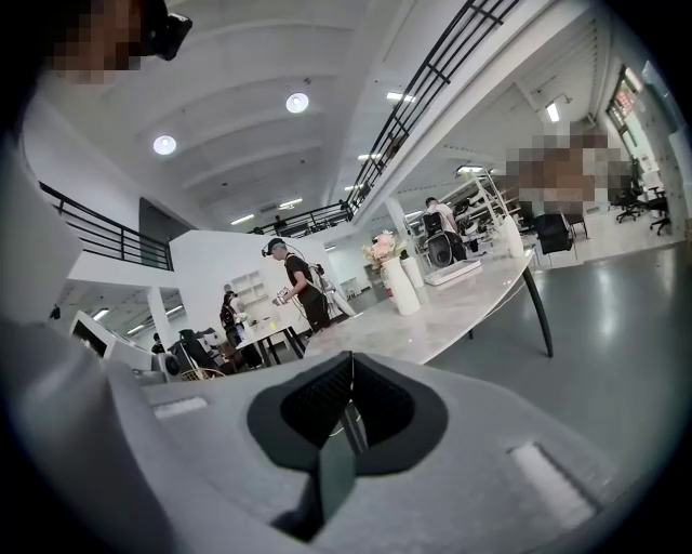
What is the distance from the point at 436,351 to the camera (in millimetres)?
346

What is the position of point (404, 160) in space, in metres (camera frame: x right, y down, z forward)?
(1.136, -2.294, 2.898)

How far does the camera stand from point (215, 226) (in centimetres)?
680.0

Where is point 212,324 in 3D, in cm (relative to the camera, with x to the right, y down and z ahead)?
(-324.9, 123.5, 310.8)

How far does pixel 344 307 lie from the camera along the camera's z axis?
1.867 m

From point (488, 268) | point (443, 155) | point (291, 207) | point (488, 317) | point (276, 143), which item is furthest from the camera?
point (291, 207)

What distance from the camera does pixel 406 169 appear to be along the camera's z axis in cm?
299.3

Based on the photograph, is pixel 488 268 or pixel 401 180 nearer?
pixel 488 268

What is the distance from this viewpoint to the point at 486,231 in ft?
7.133

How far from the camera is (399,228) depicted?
3.980 meters

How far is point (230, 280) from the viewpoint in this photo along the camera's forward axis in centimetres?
340.5

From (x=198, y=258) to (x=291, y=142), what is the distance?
505.4 cm

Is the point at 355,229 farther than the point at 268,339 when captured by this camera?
Yes

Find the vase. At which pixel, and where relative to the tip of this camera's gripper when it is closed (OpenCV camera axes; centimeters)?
[403, 290], offset (22.9, 2.3, 54.2)

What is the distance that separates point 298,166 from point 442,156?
18.955 feet

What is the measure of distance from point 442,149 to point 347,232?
166.90 inches

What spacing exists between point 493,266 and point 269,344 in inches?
93.76

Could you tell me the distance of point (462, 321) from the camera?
1.325 feet
